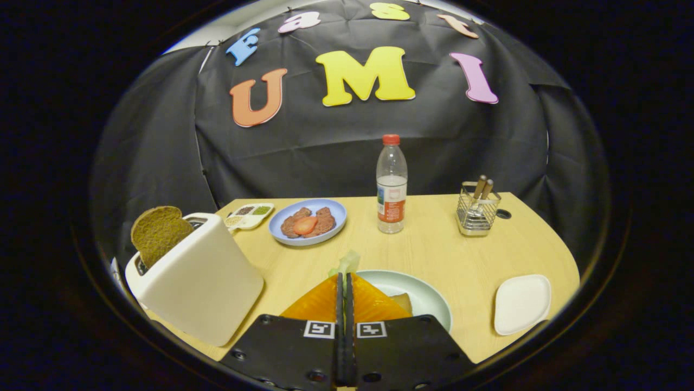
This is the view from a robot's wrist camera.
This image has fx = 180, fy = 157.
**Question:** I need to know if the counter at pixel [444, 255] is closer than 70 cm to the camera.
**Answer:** yes

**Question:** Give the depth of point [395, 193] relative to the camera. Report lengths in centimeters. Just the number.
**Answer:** 34

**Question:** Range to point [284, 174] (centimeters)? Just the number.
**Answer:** 71

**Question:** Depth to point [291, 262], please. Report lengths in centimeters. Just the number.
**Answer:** 31

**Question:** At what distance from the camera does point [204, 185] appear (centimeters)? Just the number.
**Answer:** 69

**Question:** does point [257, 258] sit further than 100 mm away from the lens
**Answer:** yes

